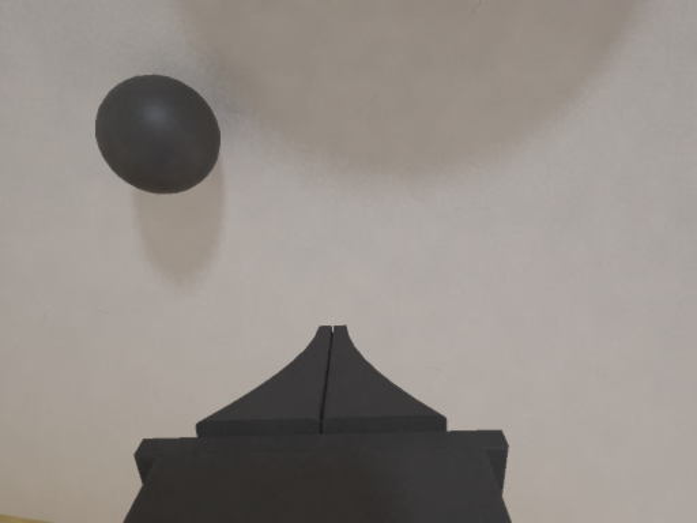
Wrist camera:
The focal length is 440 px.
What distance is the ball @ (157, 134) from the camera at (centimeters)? Roughly 14.3 cm.
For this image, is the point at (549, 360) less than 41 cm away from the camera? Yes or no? Yes.
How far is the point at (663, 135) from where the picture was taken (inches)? Around 6.6 in.
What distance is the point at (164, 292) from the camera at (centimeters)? The camera is 24.4 cm from the point at (164, 292).
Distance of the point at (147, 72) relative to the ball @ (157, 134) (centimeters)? 4.4 cm or so.
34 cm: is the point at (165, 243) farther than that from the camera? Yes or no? No.
